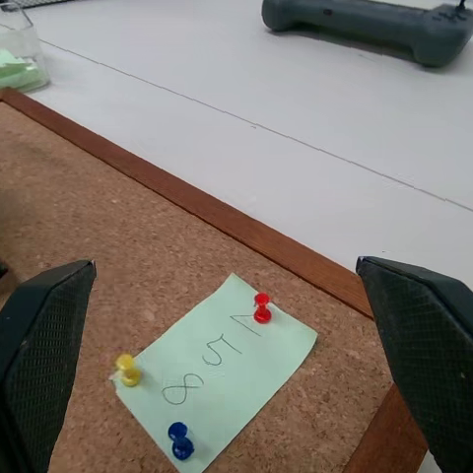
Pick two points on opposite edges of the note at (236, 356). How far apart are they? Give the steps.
Physical span ≈ 7.5 cm
Opposite edges: (148, 432), (287, 313)
Span in pixels = √((287 - 148)² + (432 - 313)²) = 183 px
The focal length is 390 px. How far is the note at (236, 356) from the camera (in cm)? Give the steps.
Depth = focal length × physical span / span in pixels = 390 × 7.5 / 183 = 16.0 cm
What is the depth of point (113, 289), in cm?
18.7
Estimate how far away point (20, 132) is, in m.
0.296
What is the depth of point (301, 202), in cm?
24.0
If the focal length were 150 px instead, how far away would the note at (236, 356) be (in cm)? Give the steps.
Depth = focal length × physical span / span in pixels = 150 × 7.5 / 183 = 6.1 cm
